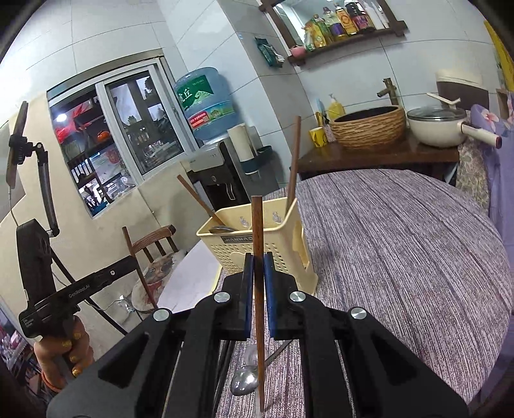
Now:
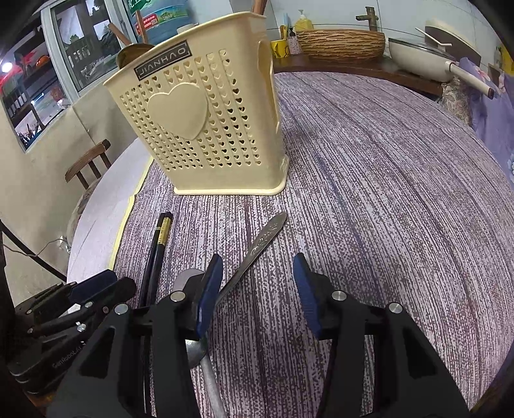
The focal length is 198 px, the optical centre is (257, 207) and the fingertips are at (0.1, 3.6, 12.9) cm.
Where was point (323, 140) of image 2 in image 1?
[343, 259]
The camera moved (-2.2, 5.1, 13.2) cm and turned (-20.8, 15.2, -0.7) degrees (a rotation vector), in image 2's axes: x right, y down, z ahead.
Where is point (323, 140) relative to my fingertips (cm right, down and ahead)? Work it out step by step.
In image 1: (343, 259)
Lens distortion: too large to triangulate
Depth by eye: about 22.4 cm
Right of the camera: about 8.2 cm
Down from the camera: about -8.3 cm
From the fingertips = (right, down, depth) - fingertips = (8.2, -8.3, 22.4) - (0.1, 3.6, 12.9) = (8.1, -11.9, 9.5) cm
Between the fingers? no
